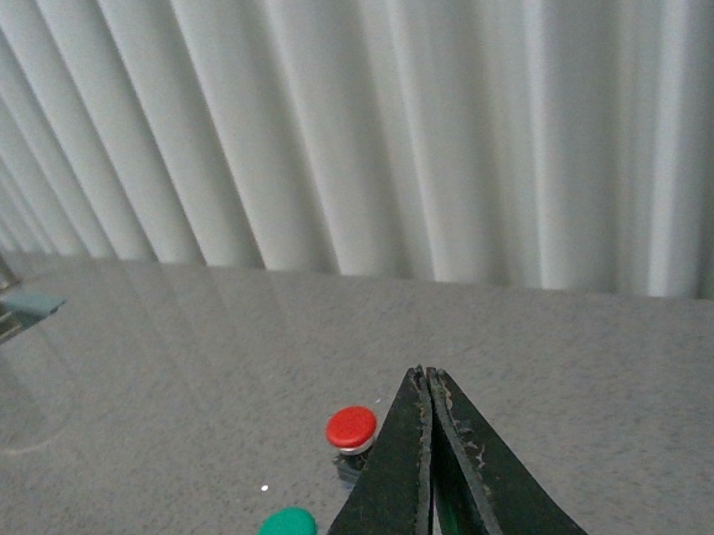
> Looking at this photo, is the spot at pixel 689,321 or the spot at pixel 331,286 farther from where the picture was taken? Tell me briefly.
It would be the spot at pixel 331,286.
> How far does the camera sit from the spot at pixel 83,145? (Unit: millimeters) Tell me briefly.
About 891 mm.
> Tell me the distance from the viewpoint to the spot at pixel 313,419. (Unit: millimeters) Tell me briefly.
The camera is 483 mm from the spot at pixel 313,419.
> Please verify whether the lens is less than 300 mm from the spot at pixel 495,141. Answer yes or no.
no
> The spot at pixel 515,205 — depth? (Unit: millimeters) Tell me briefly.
608 mm from the camera.
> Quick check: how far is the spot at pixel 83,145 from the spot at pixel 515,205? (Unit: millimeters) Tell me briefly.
It comes to 758 mm.
